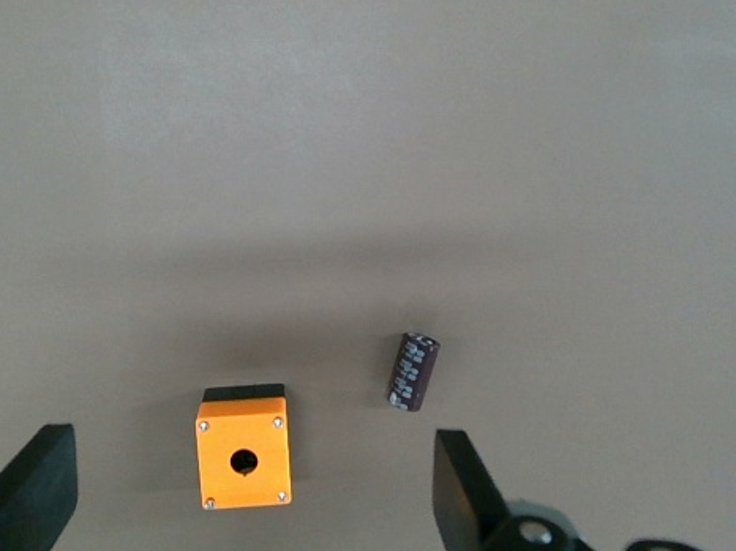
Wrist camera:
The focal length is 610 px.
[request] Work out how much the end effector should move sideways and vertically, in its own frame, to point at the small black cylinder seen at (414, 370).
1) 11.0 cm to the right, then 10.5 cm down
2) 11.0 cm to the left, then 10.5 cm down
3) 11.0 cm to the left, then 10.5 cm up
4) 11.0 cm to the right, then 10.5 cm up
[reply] 1) 11.0 cm to the right, then 10.5 cm down
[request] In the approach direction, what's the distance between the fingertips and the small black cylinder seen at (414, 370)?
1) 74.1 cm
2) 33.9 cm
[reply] 2) 33.9 cm
